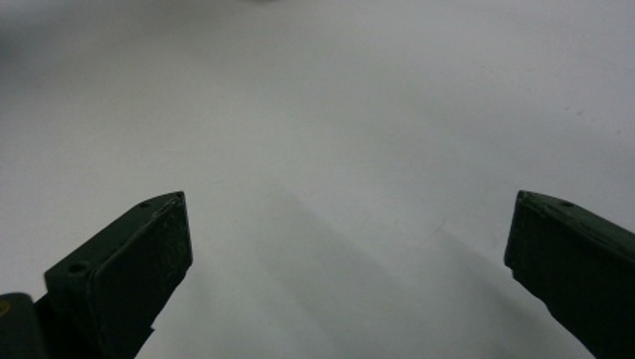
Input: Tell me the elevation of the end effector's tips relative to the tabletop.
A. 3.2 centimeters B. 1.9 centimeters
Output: B
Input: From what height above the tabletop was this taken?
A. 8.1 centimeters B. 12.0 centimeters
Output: B
